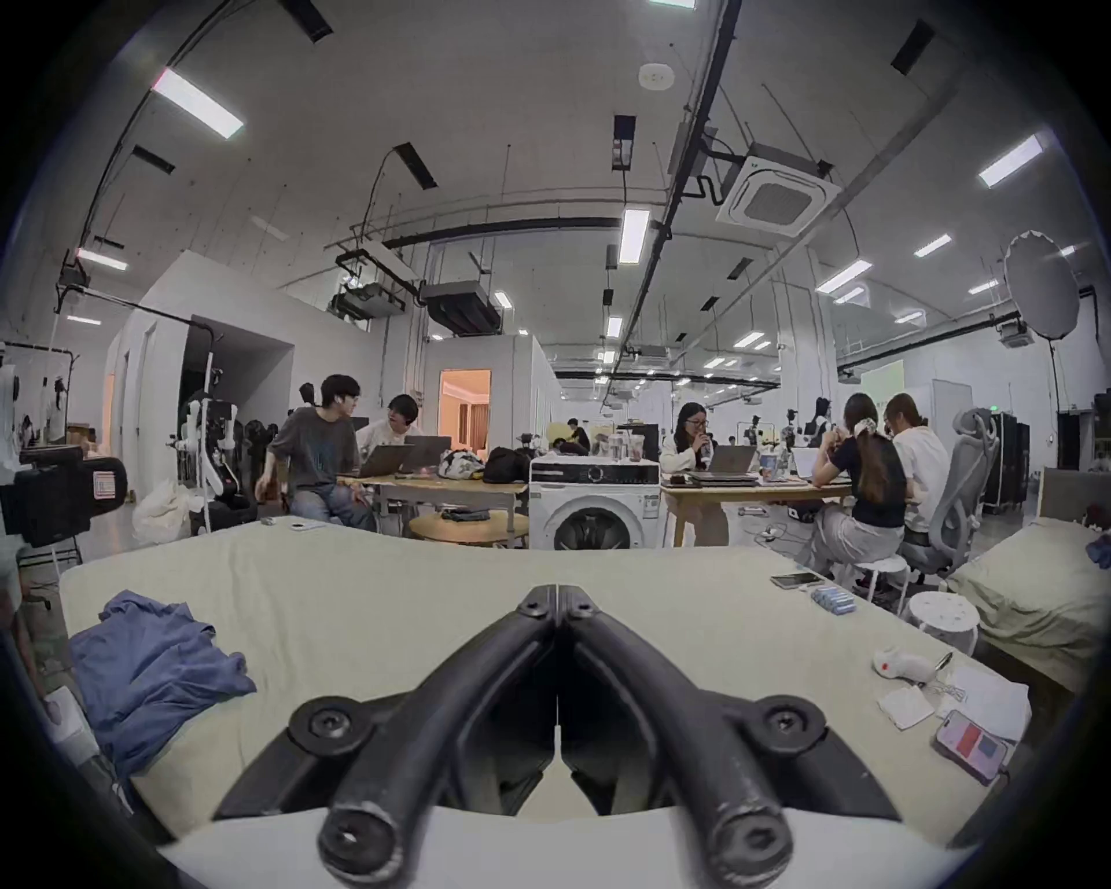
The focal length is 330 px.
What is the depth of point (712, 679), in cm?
39.0
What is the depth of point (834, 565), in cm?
111.0
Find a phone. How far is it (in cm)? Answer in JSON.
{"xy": [788, 581], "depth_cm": 69.6}
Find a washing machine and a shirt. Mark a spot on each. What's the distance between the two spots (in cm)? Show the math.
Washing machine: pixel (584, 501), depth ≈ 144.3 cm
Shirt: pixel (322, 449), depth ≈ 162.3 cm
Difference in the image plane ≈ 151.5 cm
Depth difference = 162.3 - 144.3 = 18.0 cm
Straight-line distance = √(difference in the image plane² + depth difference²) = √(151.5² + 18.0²) = 152.6 cm
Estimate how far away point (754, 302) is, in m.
6.43
